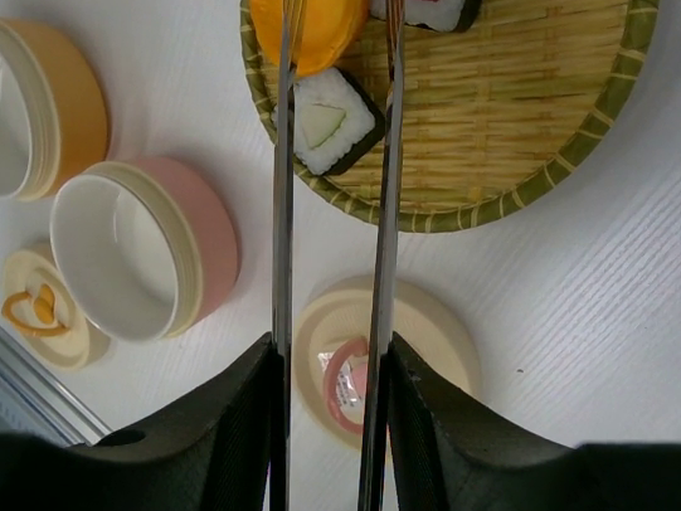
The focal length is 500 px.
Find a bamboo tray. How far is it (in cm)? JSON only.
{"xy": [511, 98], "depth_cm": 20.8}
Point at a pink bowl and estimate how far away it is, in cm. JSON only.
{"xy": [204, 210], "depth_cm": 29.1}
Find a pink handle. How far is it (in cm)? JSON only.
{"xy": [355, 346], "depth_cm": 28.1}
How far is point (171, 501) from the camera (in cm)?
5.0
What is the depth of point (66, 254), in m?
0.32
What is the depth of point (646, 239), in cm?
21.2
